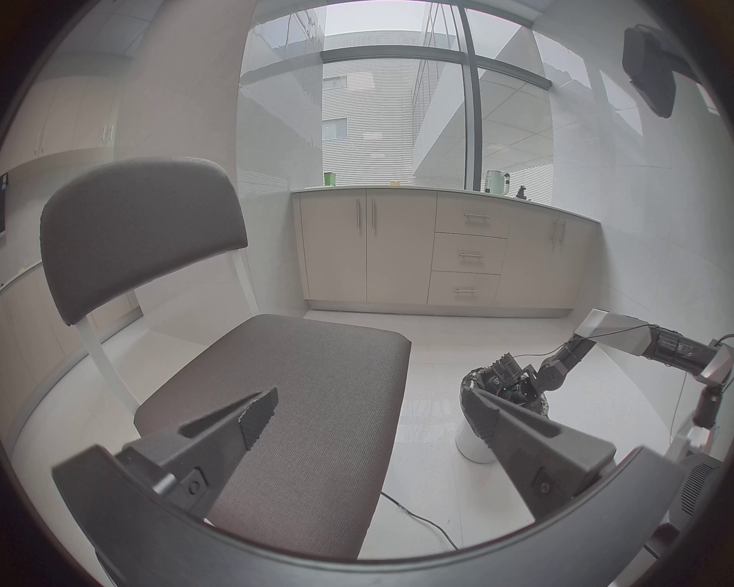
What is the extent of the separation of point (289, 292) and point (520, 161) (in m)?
2.045

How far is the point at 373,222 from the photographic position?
3.394 feet

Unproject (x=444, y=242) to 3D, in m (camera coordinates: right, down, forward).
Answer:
(0.429, -0.284, 1.036)

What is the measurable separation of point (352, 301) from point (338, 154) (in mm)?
1254

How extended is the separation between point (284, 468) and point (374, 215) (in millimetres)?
1061

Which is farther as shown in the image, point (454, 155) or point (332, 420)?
point (454, 155)

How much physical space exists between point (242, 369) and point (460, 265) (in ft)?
3.709

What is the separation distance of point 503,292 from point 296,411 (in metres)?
1.318

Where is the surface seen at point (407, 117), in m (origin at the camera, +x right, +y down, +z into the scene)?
(0.343, -1.473, 1.295)

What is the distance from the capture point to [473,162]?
3.867ft

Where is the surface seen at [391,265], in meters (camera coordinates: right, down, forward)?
(0.146, -0.167, 1.123)

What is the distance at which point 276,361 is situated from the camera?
0.955ft

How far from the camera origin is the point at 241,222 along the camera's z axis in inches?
14.96

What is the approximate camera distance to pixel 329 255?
1.137m

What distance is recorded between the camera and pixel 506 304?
113.9 centimetres

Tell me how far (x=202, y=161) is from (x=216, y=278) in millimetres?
575

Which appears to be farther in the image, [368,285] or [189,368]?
[368,285]

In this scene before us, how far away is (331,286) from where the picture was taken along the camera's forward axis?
122.0cm

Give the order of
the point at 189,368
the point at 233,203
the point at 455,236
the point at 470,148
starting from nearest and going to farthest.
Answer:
the point at 189,368, the point at 233,203, the point at 455,236, the point at 470,148

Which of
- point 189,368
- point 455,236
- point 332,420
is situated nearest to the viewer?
point 332,420

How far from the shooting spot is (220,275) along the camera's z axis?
70.8 cm

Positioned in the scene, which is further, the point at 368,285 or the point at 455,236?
the point at 368,285

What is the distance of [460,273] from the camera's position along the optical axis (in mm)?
1096
